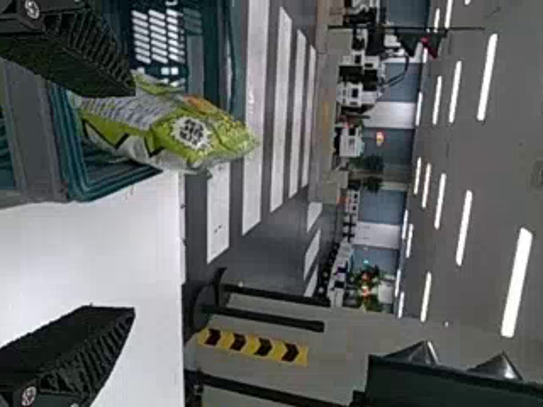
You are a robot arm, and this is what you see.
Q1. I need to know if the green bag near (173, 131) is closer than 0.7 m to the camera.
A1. Yep.

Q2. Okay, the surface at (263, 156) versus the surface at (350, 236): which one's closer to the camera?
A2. The surface at (263, 156).

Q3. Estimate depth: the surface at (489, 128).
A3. ~5.34 m.

